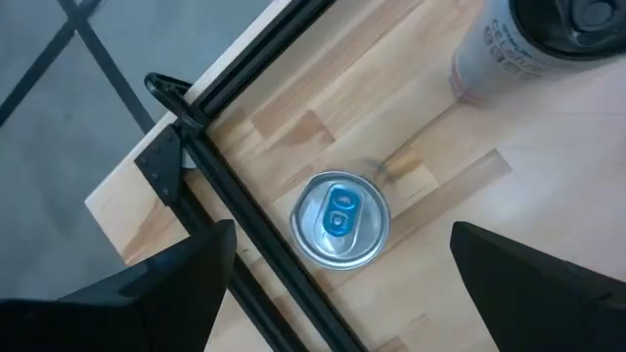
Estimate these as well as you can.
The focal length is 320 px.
Find the distance between the spot at pixel 63,235 and the camera. (in meters) Round it. Answer: about 1.5 m
Where along the depth axis is the spot at pixel 440,324, counting from the camera, in meters? Round it. Answer: about 0.3 m
Guess how far the spot at pixel 32,190 is from the lens. (in meters) Round it. Answer: about 1.6 m
depth of the spot at pixel 325,168
(in meters) Round it. Answer: about 0.3 m
